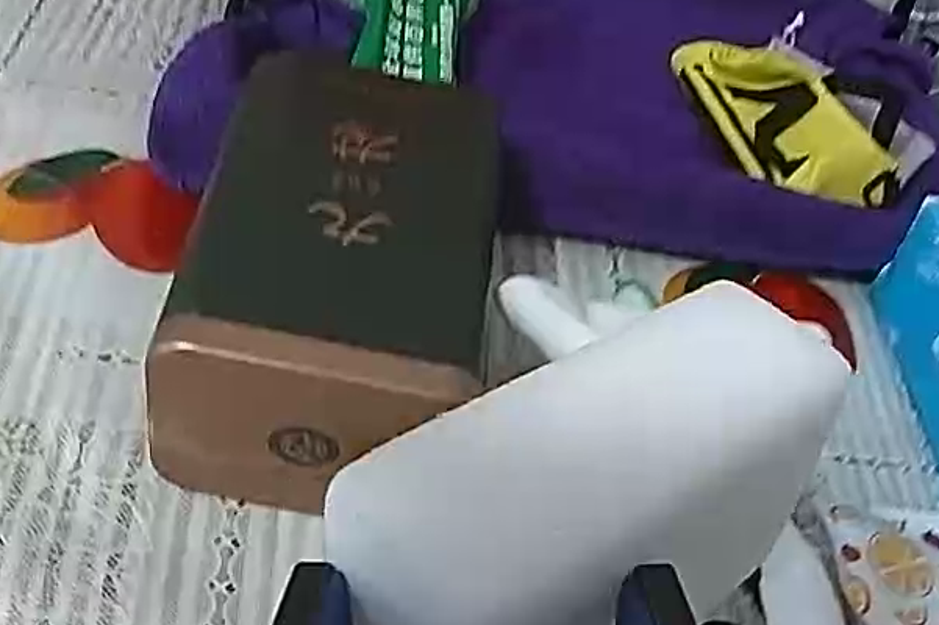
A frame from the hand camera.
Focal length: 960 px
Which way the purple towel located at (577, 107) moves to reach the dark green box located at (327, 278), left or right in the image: left.
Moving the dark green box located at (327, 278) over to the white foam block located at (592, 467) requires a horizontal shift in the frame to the right.
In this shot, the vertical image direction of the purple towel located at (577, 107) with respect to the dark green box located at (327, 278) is up.
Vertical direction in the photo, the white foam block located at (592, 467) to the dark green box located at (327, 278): up.
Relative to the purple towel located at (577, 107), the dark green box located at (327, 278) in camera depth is closer.
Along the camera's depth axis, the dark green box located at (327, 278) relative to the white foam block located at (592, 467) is farther.
